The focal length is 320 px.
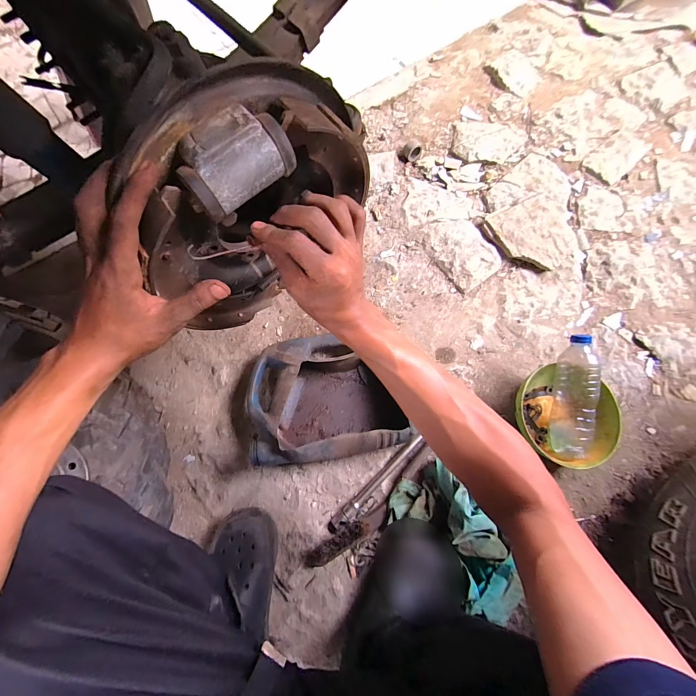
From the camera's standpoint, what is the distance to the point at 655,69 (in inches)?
33.84

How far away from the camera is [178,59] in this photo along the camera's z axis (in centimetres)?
24.1

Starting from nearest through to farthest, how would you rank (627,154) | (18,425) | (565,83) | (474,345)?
(18,425) < (474,345) < (627,154) < (565,83)

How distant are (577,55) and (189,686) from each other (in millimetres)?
1501

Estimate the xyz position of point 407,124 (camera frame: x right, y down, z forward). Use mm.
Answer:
(162, -608, 871)

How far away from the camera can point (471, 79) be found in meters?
0.90

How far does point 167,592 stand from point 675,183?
126.4cm

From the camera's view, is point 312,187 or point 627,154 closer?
point 312,187

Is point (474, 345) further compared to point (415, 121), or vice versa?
point (415, 121)

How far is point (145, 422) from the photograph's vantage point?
54.7 centimetres

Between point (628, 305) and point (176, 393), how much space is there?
3.337ft

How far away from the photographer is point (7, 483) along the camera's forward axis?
212 millimetres

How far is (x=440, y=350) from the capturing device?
71.7 centimetres

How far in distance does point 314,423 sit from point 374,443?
137mm

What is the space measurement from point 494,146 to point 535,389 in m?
0.64

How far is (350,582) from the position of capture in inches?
22.68

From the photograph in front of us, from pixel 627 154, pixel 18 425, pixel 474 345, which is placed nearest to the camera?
pixel 18 425

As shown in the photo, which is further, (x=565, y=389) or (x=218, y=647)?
(x=565, y=389)

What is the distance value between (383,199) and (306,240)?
612 mm

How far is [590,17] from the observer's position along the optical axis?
935mm

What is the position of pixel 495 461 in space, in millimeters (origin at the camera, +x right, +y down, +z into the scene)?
(131, 101, 285)

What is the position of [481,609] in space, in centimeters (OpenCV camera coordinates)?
(21.2, 41.7, 51.1)

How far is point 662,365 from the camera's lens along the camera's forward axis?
0.68 m
